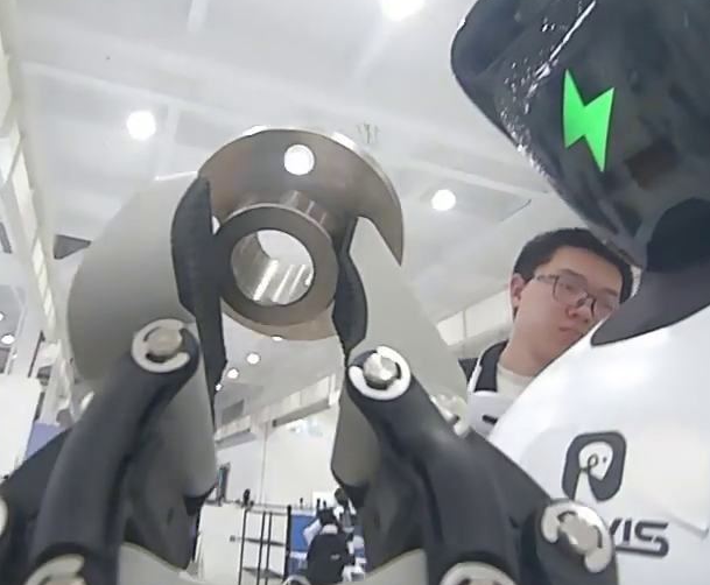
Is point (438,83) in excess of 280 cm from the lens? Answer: Yes.
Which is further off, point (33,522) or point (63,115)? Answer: point (63,115)
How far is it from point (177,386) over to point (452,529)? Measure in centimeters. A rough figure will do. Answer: 4
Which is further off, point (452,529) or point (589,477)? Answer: point (589,477)
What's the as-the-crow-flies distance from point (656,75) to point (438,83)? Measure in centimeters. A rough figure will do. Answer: 651
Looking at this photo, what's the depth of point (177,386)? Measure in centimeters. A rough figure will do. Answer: 8
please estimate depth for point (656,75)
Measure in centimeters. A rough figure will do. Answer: 33
